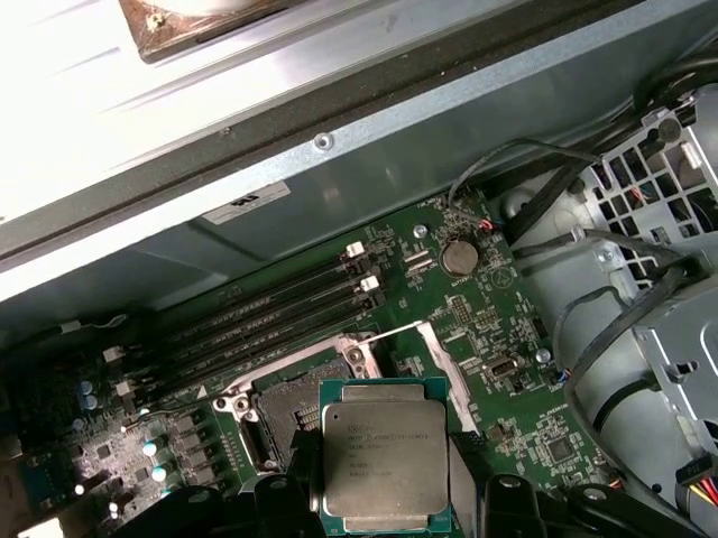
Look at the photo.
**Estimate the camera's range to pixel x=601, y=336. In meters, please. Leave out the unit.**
0.198

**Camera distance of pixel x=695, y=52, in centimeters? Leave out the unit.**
18.9

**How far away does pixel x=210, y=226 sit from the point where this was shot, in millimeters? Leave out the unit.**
161

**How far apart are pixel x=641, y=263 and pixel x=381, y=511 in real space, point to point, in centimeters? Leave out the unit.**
20.5

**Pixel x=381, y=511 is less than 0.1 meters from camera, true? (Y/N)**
N.

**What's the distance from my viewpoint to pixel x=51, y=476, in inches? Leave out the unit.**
9.9

